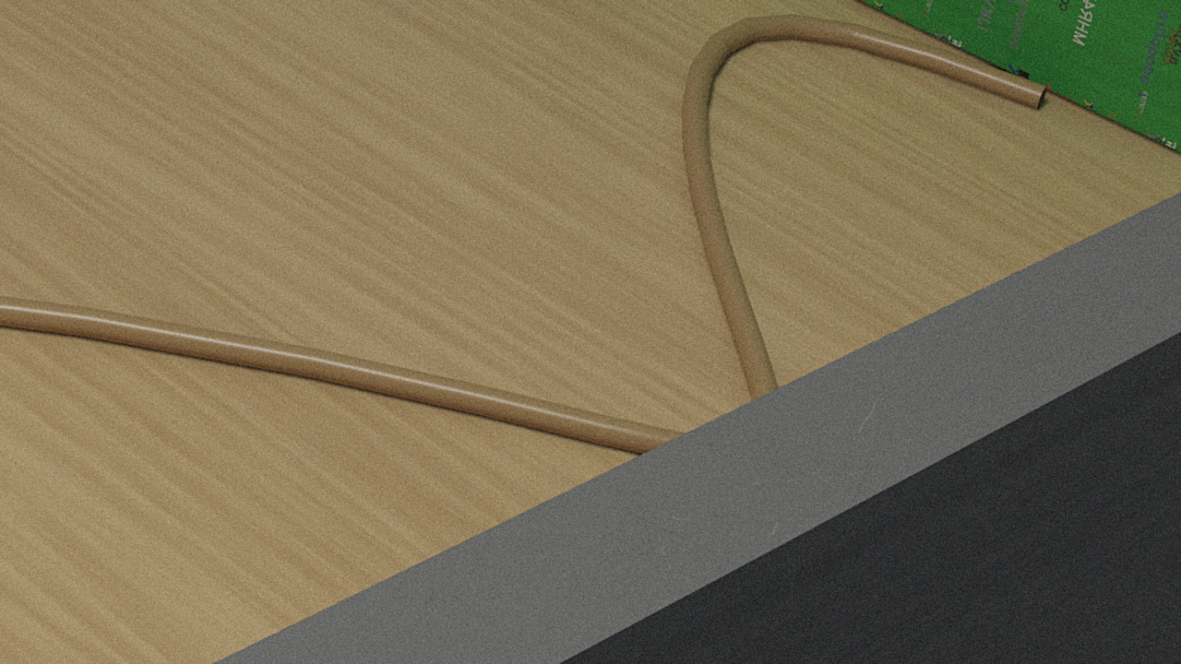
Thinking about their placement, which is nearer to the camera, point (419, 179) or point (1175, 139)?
point (419, 179)

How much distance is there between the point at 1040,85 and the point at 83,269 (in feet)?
0.76

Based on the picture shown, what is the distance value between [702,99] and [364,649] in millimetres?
421

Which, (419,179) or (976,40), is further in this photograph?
(976,40)

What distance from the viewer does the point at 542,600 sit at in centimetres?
36.7

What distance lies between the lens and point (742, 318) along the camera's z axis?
2.276 ft

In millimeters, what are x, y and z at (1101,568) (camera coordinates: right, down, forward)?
(64, 30, 451)

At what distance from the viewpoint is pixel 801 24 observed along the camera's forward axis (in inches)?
31.66

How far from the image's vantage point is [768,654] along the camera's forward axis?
39.3 centimetres

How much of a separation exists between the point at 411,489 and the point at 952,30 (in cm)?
23.2

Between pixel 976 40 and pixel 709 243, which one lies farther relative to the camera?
pixel 976 40

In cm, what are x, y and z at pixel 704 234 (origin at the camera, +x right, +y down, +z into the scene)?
(2.3, -2.0, 72.1)

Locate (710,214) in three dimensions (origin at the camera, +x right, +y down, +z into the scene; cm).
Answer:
(2.4, -2.4, 72.5)

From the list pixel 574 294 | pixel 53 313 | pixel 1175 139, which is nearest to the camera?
pixel 53 313

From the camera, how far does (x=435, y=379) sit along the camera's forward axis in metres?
0.66

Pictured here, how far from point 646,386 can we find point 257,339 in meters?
0.07

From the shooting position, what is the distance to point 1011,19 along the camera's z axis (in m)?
0.80

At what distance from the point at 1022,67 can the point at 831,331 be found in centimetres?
12.7

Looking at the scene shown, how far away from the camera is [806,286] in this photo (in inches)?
28.27

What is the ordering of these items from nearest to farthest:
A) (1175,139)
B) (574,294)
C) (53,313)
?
(53,313)
(574,294)
(1175,139)

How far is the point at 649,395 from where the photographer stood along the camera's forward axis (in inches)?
26.58

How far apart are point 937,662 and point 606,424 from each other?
232 mm

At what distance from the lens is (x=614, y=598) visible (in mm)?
369
